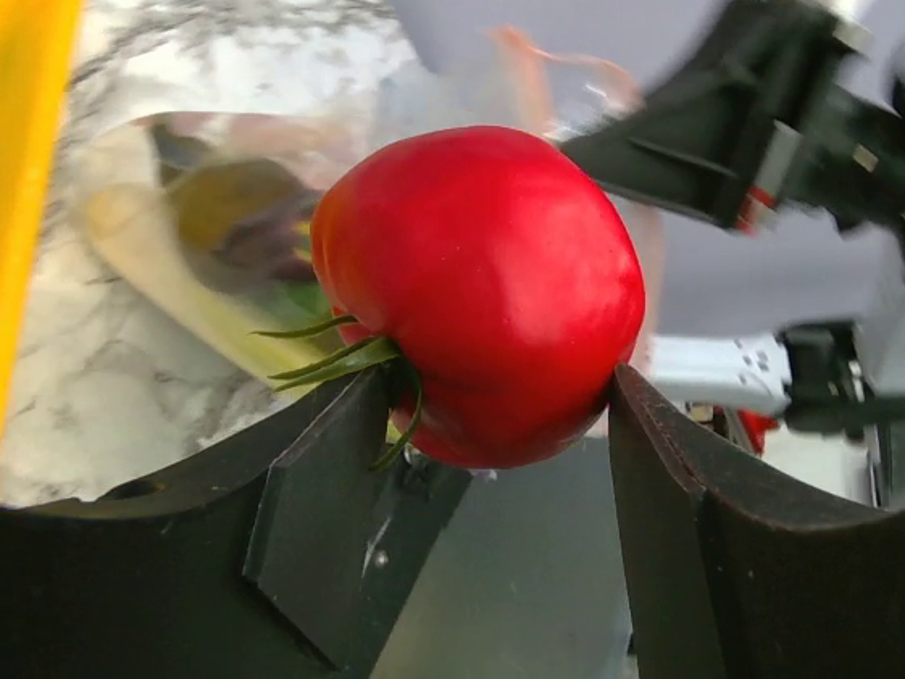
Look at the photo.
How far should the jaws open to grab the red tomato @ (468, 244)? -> 55 millimeters
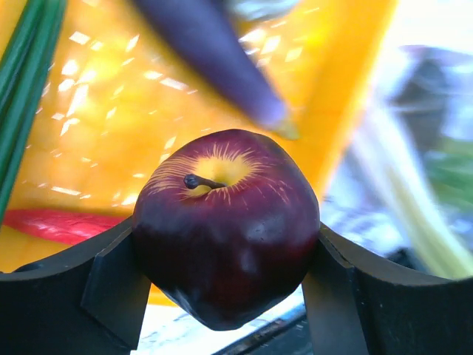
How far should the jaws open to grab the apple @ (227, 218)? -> 67 millimeters
